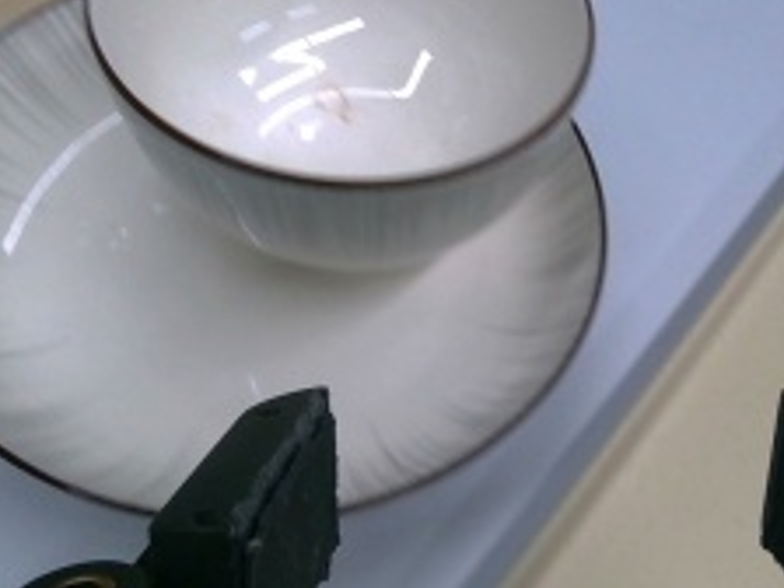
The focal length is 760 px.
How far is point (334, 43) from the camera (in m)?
0.218
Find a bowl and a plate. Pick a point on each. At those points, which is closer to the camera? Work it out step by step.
Bowl: pixel (344, 106), depth ≈ 22.3 cm
Plate: pixel (103, 327), depth ≈ 20.2 cm
Compare the depths: 20.2 < 22.3
Closer to the camera: plate
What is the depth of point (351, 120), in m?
0.224
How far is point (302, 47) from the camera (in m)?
0.216
